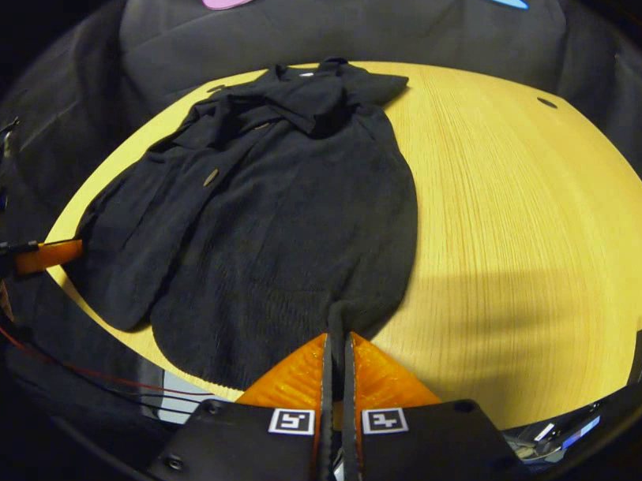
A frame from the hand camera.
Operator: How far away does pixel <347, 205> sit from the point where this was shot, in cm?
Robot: 18.1 cm.
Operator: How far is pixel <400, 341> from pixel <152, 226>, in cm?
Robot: Close to 21.7 cm.
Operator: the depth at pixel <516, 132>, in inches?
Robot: Somewhere near 9.7 in.
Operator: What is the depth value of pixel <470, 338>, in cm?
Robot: The depth is 11.6 cm.
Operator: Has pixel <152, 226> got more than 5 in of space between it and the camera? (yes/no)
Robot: yes
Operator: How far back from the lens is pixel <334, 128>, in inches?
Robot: Roughly 9.5 in from the viewpoint.
